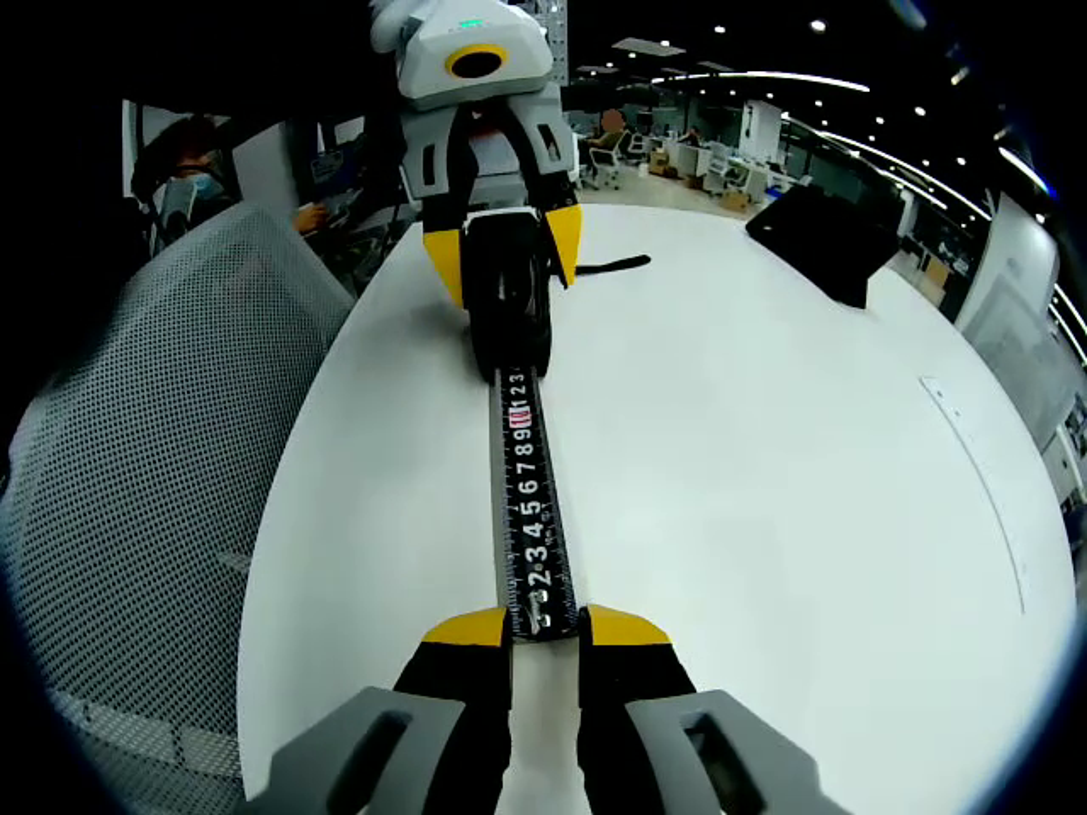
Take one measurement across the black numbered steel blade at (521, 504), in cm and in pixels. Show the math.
Real size ~ 2.3 cm
Opposite edges: (501, 508), (556, 499)
Size in the image = sqrt((556 - 501)**2 + (508 - 499)**2) = 56 px
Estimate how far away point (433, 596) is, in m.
0.129
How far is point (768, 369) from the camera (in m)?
0.210
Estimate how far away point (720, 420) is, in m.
0.183
